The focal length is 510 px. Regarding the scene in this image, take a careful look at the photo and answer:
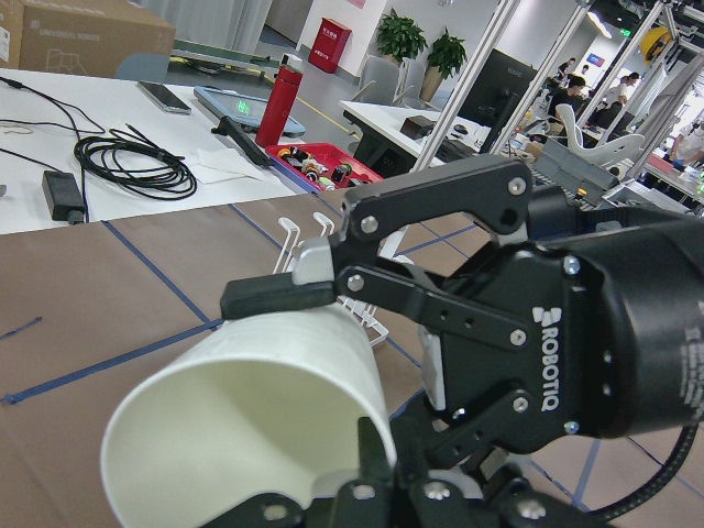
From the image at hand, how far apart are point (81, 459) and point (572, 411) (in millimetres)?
425

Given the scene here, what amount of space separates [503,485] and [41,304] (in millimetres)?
543

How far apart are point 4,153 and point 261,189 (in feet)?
1.638

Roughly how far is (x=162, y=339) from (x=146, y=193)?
474 mm

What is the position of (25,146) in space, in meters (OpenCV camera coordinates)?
(-0.602, -0.212, 0.921)

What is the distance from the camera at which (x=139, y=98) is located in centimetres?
131.7

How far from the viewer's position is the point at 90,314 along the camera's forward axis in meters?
0.579

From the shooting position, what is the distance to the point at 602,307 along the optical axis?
0.167m

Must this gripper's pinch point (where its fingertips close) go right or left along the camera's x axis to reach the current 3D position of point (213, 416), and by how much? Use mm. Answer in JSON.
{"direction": "left", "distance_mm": 66}

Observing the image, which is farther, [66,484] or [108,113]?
[108,113]

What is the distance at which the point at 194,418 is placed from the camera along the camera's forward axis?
0.606 ft

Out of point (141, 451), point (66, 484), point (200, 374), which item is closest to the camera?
point (141, 451)

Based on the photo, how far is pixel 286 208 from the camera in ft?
3.260

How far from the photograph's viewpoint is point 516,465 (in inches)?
7.92

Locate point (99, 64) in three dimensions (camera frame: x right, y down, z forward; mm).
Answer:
(-1381, -1069, 2723)

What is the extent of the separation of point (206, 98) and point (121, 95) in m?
0.240

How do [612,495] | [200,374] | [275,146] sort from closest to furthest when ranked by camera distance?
1. [200,374]
2. [612,495]
3. [275,146]

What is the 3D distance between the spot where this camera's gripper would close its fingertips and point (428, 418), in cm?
3.5

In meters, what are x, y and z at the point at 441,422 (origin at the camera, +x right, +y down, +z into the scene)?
(0.032, 0.060, 0.190)

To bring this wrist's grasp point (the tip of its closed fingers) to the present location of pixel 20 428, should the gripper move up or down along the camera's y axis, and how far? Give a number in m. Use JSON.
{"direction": "down", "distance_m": 0.085}

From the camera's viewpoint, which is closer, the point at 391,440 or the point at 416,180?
the point at 391,440

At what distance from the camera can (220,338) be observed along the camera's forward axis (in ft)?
0.514

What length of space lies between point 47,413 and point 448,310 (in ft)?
1.467

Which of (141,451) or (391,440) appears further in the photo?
(141,451)

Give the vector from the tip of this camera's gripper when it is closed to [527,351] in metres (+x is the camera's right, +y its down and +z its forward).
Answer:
(0.048, -0.028, 0.017)

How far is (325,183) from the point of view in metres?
1.350

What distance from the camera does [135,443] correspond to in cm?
16.2
